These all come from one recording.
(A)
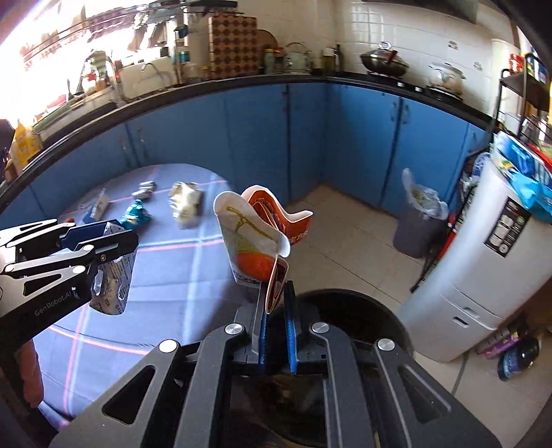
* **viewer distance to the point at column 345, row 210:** 50.0 inches
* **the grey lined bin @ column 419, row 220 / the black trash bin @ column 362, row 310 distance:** 31.1 inches
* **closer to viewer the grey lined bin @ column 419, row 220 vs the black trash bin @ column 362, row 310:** the black trash bin
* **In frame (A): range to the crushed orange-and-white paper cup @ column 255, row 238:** 4.3 inches
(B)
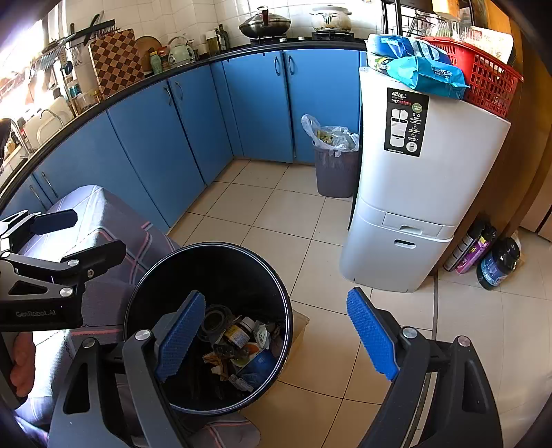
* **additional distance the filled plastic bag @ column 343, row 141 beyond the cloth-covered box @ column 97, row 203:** 22.8 inches
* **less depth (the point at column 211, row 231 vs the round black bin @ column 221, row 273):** the round black bin @ column 221, row 273
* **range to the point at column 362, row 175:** 19.4 inches
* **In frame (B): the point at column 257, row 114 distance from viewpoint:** 43.3 inches
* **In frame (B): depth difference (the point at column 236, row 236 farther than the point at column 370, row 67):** 26.2 inches
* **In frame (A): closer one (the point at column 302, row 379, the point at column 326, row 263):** the point at column 302, row 379
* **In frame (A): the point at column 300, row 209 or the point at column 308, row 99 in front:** the point at column 308, row 99
